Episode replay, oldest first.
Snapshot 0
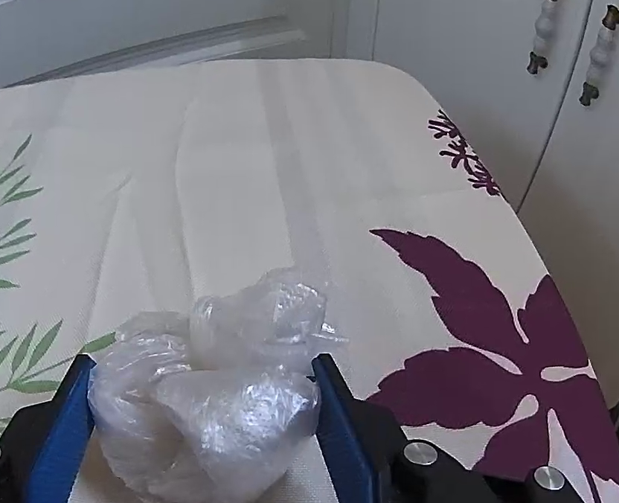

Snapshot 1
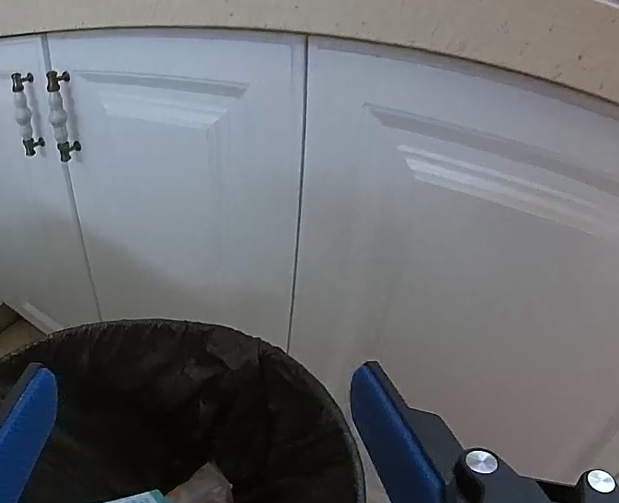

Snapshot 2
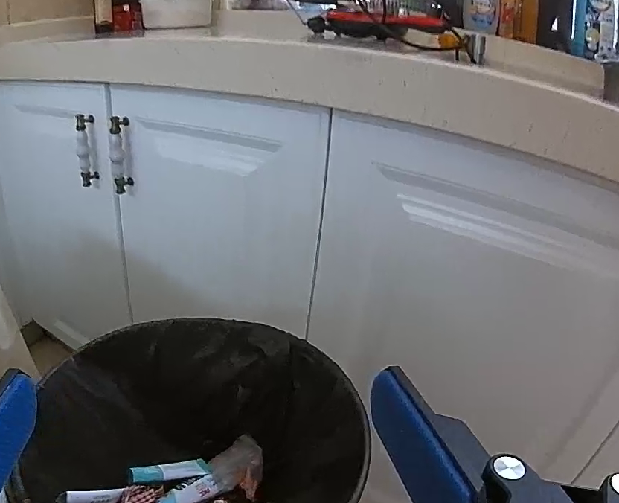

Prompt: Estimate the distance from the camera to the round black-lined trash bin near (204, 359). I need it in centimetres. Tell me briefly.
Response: It's roughly 44.0 centimeters from the lens.

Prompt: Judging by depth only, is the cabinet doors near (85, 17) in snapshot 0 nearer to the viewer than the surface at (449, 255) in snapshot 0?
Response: no

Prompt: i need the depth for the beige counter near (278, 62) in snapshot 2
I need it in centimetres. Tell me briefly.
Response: 44.2 centimeters from the camera.

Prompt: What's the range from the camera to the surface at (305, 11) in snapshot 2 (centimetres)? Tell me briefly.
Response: 94.4 centimeters or so.

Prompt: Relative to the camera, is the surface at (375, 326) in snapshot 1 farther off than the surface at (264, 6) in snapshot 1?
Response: yes

